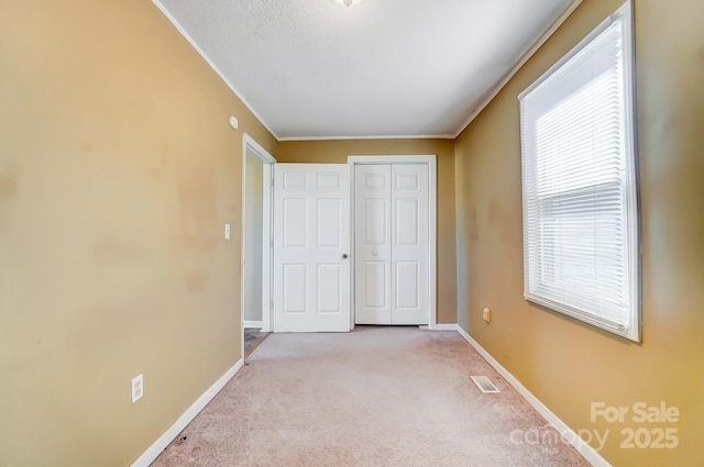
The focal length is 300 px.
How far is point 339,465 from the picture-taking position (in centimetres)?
145

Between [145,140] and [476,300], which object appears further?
[476,300]

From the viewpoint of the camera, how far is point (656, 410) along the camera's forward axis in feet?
3.74

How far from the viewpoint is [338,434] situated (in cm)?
168

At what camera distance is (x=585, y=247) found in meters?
1.47

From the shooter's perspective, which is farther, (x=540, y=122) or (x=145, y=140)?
(x=540, y=122)

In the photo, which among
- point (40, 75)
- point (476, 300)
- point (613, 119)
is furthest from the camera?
point (476, 300)

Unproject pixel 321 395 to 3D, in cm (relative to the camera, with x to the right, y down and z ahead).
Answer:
(-21, 113, 211)

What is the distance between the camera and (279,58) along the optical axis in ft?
6.59

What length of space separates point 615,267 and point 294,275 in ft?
9.38

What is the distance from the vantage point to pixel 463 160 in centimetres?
331

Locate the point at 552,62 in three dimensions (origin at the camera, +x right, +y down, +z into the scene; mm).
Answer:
(1144, -978, 1721)

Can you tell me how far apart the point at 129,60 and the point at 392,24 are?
132 cm

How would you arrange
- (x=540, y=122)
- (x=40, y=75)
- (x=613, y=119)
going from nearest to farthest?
(x=40, y=75), (x=613, y=119), (x=540, y=122)

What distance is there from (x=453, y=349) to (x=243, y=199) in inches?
95.5

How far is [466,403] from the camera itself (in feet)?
6.47

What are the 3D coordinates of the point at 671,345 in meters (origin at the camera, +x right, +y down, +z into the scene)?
(1.13, 0.40, 1.07)

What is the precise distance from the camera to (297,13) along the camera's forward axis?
1.60 metres

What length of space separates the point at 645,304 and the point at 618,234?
29 centimetres

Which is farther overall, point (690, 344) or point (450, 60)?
point (450, 60)

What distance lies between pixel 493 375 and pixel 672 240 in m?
1.70

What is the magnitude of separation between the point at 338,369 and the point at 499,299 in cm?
144

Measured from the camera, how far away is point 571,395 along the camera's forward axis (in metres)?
1.57
